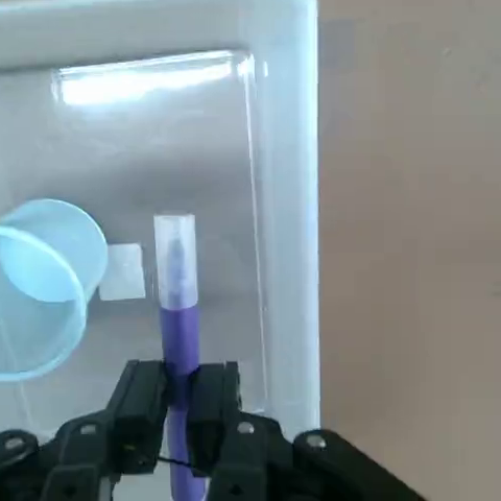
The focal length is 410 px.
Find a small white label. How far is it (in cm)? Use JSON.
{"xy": [123, 273], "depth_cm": 31.3}
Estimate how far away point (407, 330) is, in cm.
35.1
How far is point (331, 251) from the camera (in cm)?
32.2
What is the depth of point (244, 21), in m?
0.267
